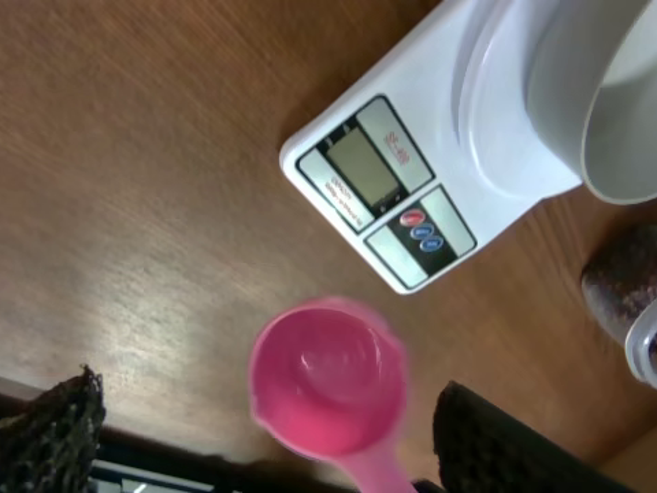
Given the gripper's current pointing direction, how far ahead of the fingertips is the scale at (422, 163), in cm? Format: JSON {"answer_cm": 17.1}
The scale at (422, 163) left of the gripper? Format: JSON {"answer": false}
